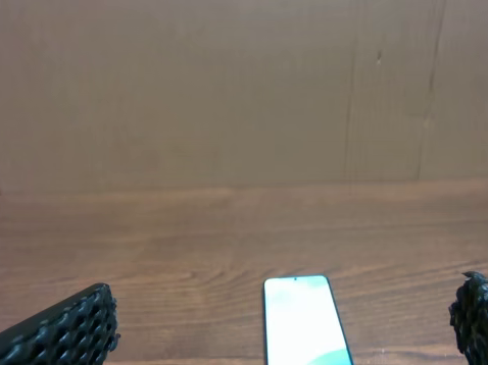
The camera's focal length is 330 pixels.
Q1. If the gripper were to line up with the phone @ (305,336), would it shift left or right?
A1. Right, no doubt.

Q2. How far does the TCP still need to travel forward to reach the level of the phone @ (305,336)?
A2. Around 151 mm forward.

